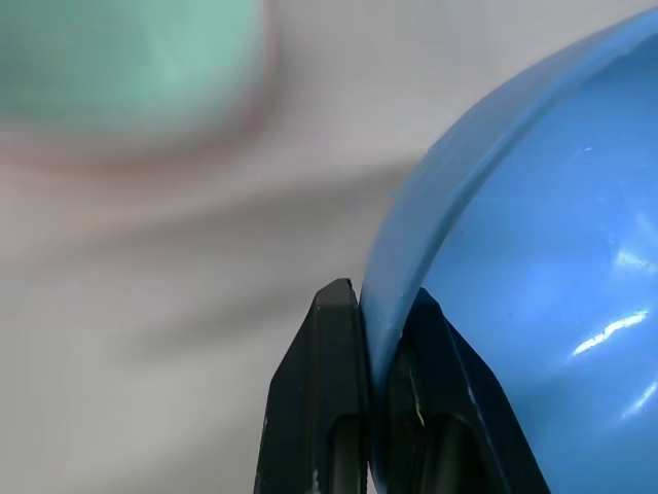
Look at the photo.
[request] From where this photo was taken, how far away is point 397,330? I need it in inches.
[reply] 2.6 in
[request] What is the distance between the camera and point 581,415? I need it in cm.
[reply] 14.4 cm
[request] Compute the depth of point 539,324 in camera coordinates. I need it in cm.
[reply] 13.8 cm
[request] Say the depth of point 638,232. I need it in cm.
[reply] 13.1 cm
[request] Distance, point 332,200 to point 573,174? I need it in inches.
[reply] 4.2 in
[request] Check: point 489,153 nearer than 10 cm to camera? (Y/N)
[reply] Y
